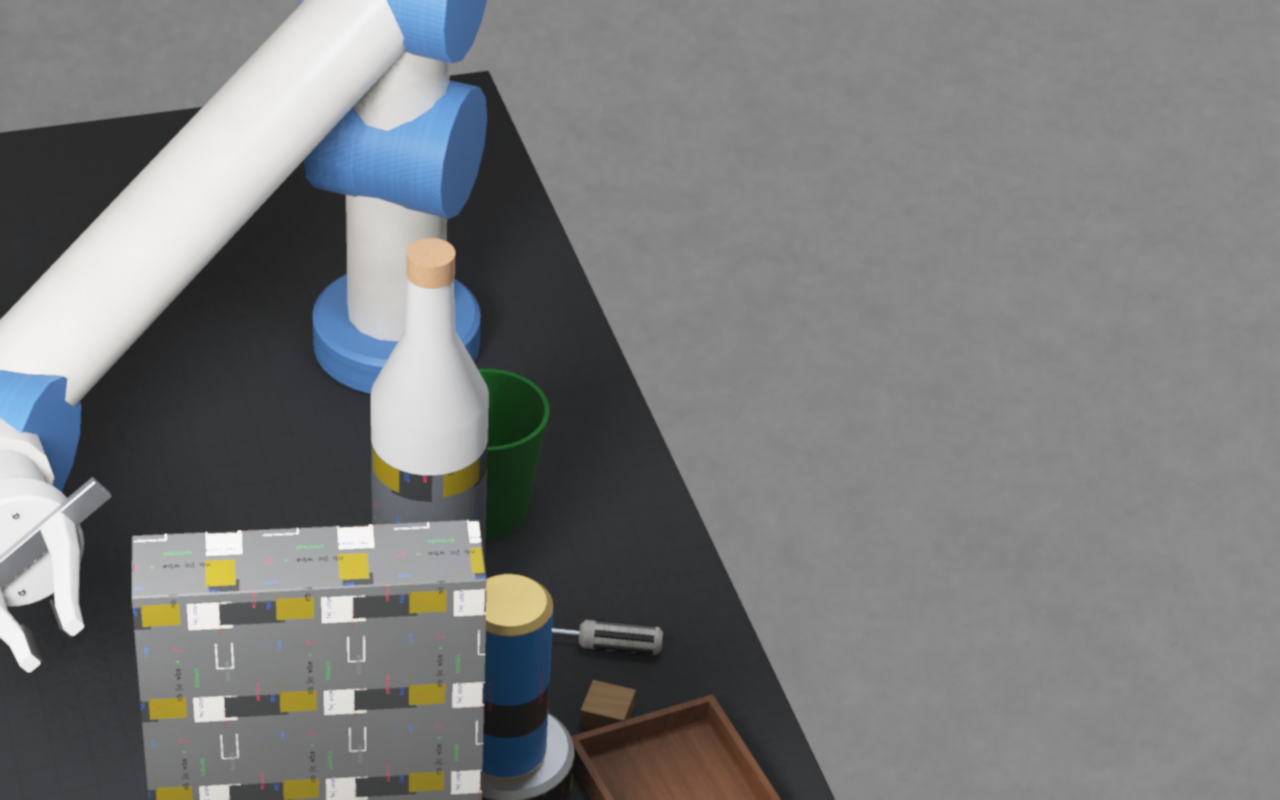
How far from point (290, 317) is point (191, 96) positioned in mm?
1677

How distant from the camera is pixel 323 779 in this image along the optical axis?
170.0 centimetres

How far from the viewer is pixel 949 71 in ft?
13.07

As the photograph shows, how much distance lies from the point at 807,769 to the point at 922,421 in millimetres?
1541

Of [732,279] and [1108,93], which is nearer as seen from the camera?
[732,279]

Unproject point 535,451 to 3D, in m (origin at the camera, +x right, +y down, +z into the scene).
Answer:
(-0.072, 0.036, 2.014)

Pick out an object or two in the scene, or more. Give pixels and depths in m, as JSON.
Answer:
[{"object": "can", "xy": [516, 676], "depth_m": 1.771}, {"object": "bottle", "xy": [429, 408], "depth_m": 1.850}]

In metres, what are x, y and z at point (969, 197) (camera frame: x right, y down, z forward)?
(0.426, -0.262, 3.761)

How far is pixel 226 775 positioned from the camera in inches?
66.42

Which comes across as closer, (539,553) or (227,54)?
(539,553)

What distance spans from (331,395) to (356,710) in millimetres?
536

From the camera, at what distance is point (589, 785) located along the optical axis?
186.9 cm

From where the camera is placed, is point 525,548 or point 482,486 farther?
point 525,548

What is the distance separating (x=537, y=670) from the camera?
1778 millimetres

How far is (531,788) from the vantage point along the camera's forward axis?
1830 millimetres

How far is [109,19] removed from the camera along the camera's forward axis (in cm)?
397.6

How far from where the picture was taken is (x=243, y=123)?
1.92 meters

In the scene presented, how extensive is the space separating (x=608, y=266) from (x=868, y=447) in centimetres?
44.5
